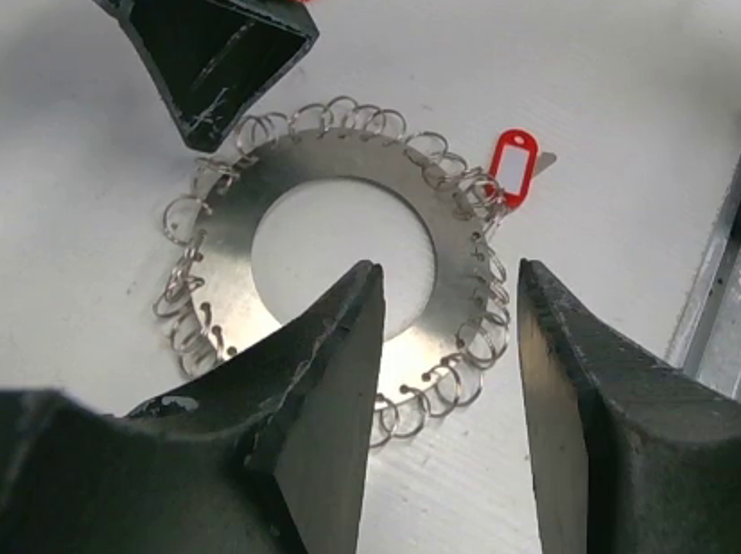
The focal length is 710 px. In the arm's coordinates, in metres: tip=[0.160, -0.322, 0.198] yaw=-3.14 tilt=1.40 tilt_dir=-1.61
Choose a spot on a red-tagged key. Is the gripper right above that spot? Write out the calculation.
Red-tagged key: at (517, 149)
Where the gripper would land: (367, 431)
Gap right in the picture ≈ 0.070 m
Gap up in the picture ≈ 0.149 m
Picture right, in the arm's axes = (cos(yaw), sin(yaw)) = (cos(-3.14), sin(-3.14)) = (-1.000, -0.002)
Picture up, in the arm's axes = (-sin(yaw), cos(yaw)) = (0.002, -1.000)
Move = gap right × picture right + gap up × picture up = 0.070 × (-1.000, -0.002) + 0.149 × (0.002, -1.000) = (-0.070, -0.149) m
New position = tip + move = (0.160, -0.322) + (-0.070, -0.149) = (0.090, -0.471) m
Distance to move = √((-0.070)² + (-0.149)²) = 0.165 m
Lined up (within 0.02 m)? 0.165 ≥ 0.02, so no
